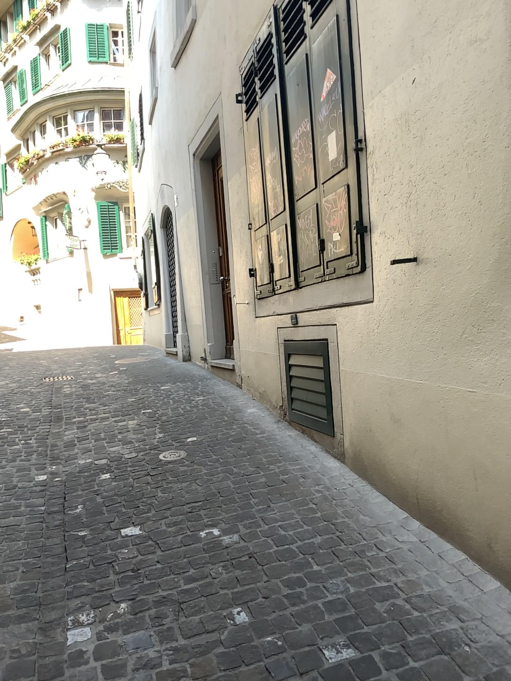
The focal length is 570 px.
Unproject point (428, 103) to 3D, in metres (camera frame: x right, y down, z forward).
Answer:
(0.71, -0.97, 2.35)

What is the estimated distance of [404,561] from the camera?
240cm

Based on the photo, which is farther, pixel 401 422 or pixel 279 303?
pixel 279 303

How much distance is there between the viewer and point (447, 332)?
7.82 feet

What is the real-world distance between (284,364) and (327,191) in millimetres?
1499

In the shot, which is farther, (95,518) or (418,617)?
(95,518)

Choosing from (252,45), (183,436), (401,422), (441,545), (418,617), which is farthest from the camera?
(252,45)

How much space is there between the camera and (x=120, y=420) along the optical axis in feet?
16.1

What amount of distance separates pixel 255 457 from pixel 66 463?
1300 millimetres

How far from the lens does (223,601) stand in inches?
87.3

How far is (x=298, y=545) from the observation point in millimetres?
2588

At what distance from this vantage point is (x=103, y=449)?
4.14m

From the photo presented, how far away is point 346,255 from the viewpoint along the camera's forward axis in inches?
129

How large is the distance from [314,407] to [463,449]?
5.54ft

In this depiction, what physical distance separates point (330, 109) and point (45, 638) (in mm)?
2983

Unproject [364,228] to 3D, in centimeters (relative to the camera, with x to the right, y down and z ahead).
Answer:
(57, -58, 302)

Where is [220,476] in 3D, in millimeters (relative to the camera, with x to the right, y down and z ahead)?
(-219, 846, 3490)

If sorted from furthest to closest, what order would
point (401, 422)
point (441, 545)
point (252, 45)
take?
point (252, 45)
point (401, 422)
point (441, 545)

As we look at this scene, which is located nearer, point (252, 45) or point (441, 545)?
point (441, 545)

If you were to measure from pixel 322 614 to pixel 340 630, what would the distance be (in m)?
0.11

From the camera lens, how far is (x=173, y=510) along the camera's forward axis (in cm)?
305

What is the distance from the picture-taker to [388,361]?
2.88 metres

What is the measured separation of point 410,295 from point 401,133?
732mm
